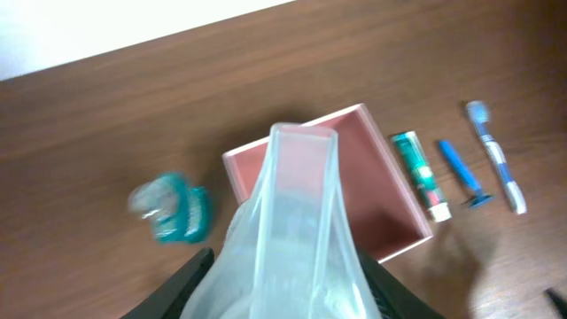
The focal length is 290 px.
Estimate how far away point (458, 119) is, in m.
0.491
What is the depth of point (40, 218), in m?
0.423
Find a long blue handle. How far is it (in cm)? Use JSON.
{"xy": [452, 155], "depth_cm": 46.3}
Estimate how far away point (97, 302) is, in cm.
39.2
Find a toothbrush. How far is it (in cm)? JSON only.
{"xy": [477, 110], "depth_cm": 49.4}
